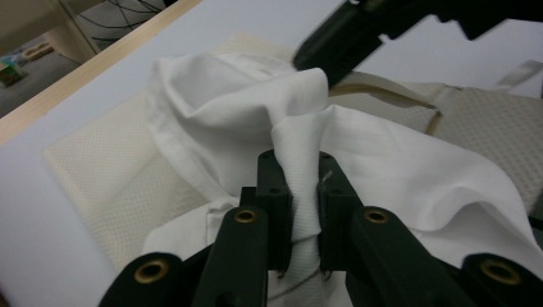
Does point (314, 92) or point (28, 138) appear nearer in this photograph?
point (314, 92)

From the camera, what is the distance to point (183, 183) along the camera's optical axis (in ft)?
0.881

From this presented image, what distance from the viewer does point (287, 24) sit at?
427 millimetres

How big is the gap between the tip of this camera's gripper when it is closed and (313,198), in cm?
3.2

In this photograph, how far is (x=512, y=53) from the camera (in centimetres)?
30.5

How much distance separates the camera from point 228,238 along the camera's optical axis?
0.201 ft

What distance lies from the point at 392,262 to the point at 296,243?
0.031 metres

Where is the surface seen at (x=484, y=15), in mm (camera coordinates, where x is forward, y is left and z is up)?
(123, -95, 62)

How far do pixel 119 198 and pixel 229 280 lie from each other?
262 millimetres

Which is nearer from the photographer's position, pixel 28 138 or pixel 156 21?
pixel 28 138

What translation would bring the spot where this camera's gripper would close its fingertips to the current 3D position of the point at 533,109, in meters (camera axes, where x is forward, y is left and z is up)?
(0.049, -0.144, 0.034)

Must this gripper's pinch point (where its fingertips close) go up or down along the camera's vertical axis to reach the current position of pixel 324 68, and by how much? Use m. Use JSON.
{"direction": "up", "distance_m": 0.052}

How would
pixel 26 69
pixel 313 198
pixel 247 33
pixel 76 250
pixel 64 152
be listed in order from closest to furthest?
pixel 313 198, pixel 76 250, pixel 64 152, pixel 247 33, pixel 26 69

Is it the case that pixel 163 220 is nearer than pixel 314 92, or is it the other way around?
pixel 314 92

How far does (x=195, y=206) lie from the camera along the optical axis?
0.823ft

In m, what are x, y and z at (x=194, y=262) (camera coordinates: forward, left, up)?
(0.062, 0.017, -0.025)

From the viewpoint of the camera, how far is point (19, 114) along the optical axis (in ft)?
1.331

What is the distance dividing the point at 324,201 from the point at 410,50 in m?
0.347

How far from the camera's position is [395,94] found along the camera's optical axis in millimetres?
167

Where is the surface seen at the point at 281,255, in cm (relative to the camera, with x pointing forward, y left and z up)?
(7.7, -0.3, -2.8)

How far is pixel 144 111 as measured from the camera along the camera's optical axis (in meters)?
0.340

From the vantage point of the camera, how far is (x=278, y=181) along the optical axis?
84 mm

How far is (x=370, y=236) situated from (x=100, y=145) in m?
0.334

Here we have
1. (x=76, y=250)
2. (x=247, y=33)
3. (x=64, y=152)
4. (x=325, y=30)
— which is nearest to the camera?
(x=325, y=30)

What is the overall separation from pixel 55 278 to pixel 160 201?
0.100 metres

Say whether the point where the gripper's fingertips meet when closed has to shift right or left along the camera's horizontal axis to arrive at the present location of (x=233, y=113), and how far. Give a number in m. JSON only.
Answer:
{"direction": "left", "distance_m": 0.023}
